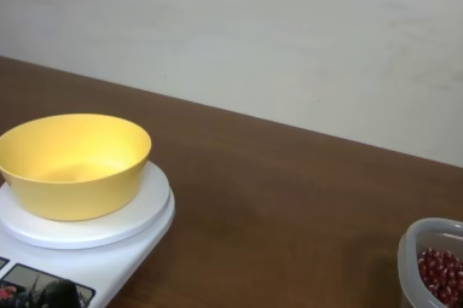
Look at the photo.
Suppose the robot wants the scale located at <11, 247> dead centre in its view. Should it rotate the camera left or right?
Left.
To set a sponge in the same half of the image as the pale yellow bowl located at <70, 158>, should the robot put it in the left or right half?
Left.
